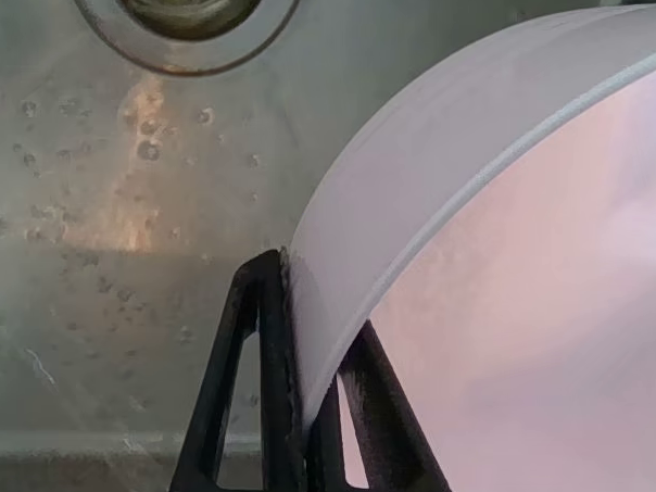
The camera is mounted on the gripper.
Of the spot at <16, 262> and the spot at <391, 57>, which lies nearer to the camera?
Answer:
the spot at <16, 262>
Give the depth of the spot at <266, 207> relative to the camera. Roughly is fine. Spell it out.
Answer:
fifteen inches
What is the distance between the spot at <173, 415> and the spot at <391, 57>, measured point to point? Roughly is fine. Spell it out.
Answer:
nine inches
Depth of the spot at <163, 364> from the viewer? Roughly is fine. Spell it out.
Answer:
fifteen inches
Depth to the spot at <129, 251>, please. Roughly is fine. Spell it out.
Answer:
fourteen inches
